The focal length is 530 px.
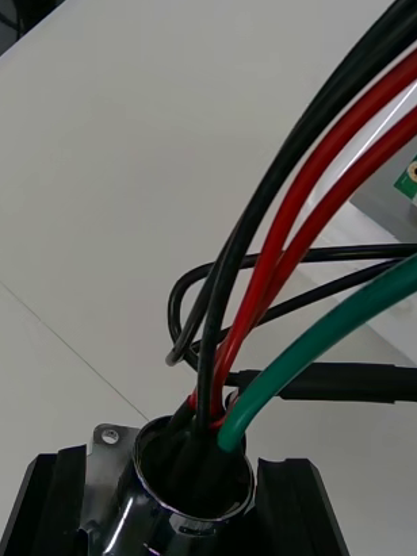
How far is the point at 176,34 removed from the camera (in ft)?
1.333

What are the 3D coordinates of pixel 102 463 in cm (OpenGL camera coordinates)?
(-2.1, -3.6, -10.6)

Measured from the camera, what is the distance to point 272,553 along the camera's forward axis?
0.085m

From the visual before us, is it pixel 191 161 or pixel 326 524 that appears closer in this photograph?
pixel 326 524

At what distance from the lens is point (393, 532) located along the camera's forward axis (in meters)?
0.323

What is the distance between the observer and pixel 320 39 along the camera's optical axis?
411 mm

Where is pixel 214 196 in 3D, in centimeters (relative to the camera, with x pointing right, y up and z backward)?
(0.4, 5.8, -37.5)

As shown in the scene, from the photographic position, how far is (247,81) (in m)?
0.400

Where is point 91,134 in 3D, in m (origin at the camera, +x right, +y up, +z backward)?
(-0.086, 0.107, -0.383)

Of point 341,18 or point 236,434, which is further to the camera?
point 341,18

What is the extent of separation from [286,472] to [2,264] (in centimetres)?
30.4

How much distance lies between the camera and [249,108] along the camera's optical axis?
39.5 cm

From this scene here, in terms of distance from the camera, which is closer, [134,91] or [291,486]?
[291,486]

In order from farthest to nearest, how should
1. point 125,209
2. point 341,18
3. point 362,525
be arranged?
point 341,18 > point 125,209 > point 362,525

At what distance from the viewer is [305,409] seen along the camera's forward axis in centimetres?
33.7

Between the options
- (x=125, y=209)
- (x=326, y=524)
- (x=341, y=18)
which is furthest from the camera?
(x=341, y=18)

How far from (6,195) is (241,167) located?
170 mm

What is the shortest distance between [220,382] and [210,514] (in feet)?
0.076

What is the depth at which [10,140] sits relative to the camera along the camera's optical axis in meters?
0.378

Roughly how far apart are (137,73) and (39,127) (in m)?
0.085

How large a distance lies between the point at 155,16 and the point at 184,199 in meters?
0.160

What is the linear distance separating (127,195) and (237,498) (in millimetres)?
300

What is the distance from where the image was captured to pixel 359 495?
0.327m
